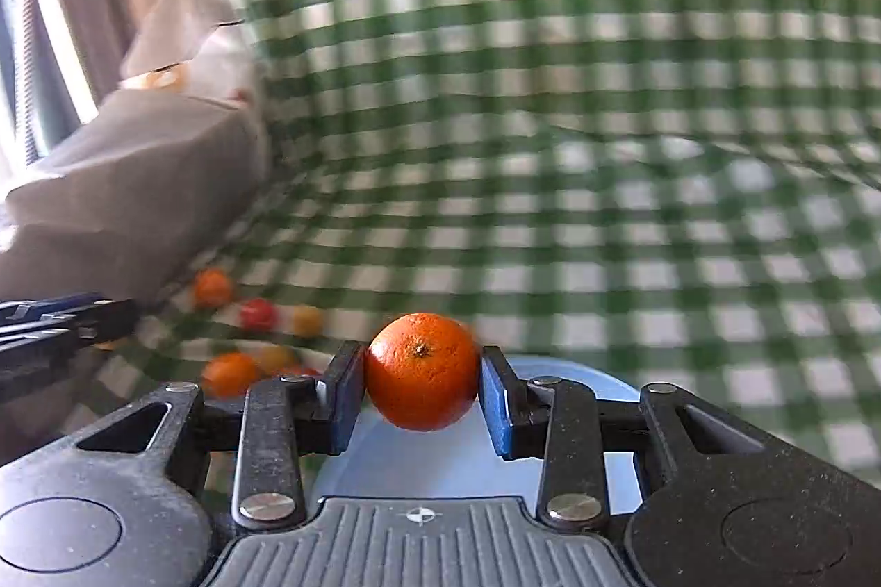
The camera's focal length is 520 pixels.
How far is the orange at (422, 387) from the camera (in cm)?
13.7
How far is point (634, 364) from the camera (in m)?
0.319
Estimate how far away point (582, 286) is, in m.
0.393
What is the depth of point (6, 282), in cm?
29.3
